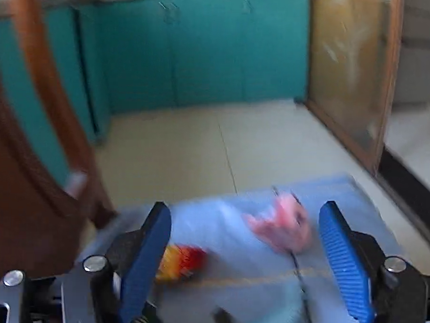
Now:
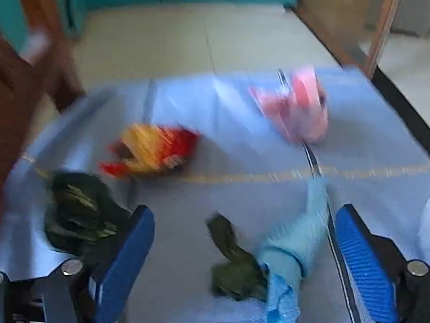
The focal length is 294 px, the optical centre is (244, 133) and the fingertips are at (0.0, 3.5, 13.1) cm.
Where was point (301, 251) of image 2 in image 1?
out of view
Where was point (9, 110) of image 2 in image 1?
[63, 235]
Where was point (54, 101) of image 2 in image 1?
[93, 223]
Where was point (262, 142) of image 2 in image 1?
[257, 253]
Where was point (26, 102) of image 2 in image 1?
[74, 228]
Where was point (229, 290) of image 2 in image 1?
out of view
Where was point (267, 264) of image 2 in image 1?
out of view
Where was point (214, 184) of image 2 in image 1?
[218, 287]
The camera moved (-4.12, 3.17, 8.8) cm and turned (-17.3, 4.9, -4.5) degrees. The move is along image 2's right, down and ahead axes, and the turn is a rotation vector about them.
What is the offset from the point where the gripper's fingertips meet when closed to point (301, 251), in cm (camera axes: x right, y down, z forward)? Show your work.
Match in image 1: out of view, so can't triangulate
Depth ≈ 17.7 cm
Right of the camera ≈ 3.7 cm
Down from the camera ≈ 7.6 cm
Offset = (right, down, depth) - fingertips = (3.7, 7.6, 17.7) - (0.0, 3.5, 13.1) = (3.7, 4.1, 4.6) cm
Between the fingers? no
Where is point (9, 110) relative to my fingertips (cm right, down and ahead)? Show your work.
Match in image 1: (63, 235)
Lens distortion: too large to triangulate
Depth ≈ 16.8 cm
Right of the camera ≈ -17.6 cm
Down from the camera ≈ -1.7 cm
Offset = (right, down, depth) - fingertips = (-17.6, -1.7, 16.8) - (0.0, 3.5, 13.1) = (-17.6, -5.2, 3.7) cm
Between the fingers? no
